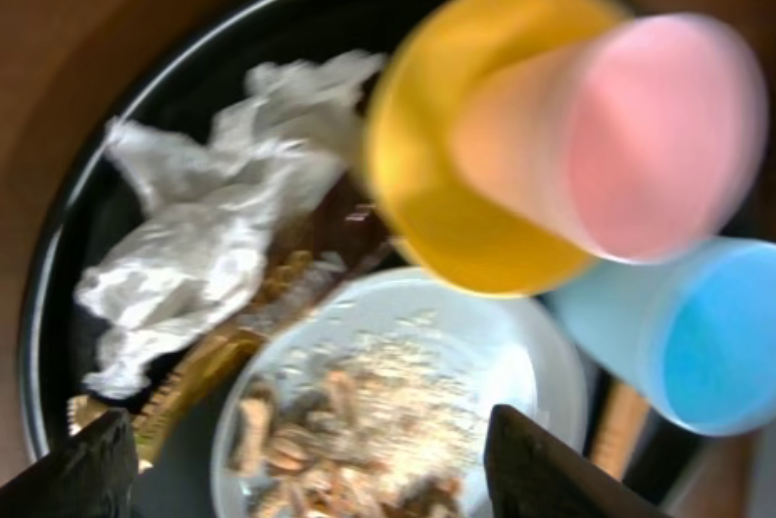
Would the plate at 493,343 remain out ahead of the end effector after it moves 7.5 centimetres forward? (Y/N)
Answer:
Y
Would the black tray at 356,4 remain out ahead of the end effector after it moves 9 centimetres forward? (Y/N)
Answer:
Y
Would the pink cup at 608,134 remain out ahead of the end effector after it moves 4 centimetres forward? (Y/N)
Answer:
Y
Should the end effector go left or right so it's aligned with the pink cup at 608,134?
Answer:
Right
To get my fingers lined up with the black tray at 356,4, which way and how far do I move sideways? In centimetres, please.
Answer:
Right 1.7 centimetres
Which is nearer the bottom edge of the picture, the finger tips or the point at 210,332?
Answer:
The finger tips
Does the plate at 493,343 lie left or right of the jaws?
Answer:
Right
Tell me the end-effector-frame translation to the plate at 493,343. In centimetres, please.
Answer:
Right 9.0 centimetres, down 9.2 centimetres, forward 15.3 centimetres
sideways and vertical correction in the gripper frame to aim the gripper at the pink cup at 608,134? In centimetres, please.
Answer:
Right 9.4 centimetres, up 2.9 centimetres
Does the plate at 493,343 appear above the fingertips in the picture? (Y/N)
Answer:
Y
